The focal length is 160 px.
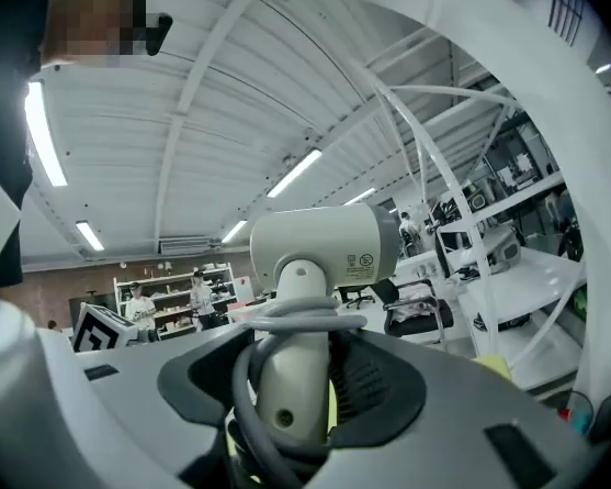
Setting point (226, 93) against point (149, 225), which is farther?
point (149, 225)

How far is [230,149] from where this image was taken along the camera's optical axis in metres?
1.975

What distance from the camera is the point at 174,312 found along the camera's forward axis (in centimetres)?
307.6

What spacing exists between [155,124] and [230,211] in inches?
98.37

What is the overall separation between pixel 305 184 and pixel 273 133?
5.406 ft

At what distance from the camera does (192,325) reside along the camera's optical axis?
3249mm

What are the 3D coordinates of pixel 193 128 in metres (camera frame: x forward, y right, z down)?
(1.415, -1.249, -1.334)

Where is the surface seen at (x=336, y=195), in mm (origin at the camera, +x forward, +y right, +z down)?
(4542, 871, -1381)

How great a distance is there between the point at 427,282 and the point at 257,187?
3.070 m

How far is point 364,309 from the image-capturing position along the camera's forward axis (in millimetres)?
3187

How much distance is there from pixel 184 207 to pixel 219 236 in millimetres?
1948

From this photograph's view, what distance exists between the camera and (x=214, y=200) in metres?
2.918

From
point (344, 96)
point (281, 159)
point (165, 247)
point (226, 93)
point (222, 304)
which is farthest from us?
point (222, 304)

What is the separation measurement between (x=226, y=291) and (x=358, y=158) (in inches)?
185.51

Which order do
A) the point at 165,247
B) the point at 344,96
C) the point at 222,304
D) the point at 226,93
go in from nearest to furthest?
1. the point at 226,93
2. the point at 344,96
3. the point at 165,247
4. the point at 222,304

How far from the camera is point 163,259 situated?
3.464 metres

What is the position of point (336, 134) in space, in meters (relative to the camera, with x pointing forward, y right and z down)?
(2.142, 0.465, -1.582)

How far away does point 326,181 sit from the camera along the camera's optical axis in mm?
3743

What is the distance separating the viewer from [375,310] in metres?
2.893

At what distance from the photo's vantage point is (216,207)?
124.79 inches

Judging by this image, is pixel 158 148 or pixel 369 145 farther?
pixel 369 145

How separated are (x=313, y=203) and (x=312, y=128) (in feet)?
8.762

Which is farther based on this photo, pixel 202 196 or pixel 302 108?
pixel 202 196
